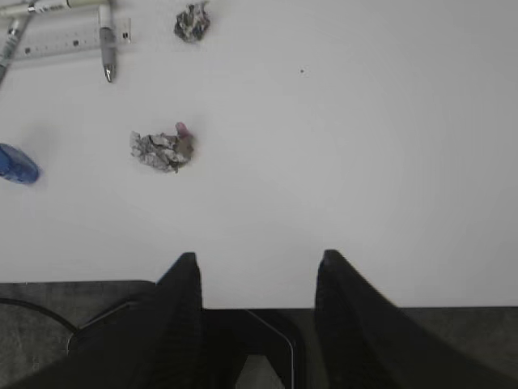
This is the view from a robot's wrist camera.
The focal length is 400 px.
In order to align with the ruler, should the arm translate left or right? For the ruler, it's left.
what's the forward distance to the ruler from the fingertips along the gripper's axis
A rough figure will do. Close to 32 cm.
by how far is the ruler above or below the gripper axis in the wrist cam image
A rough figure will do. 3 cm up in the tool frame.
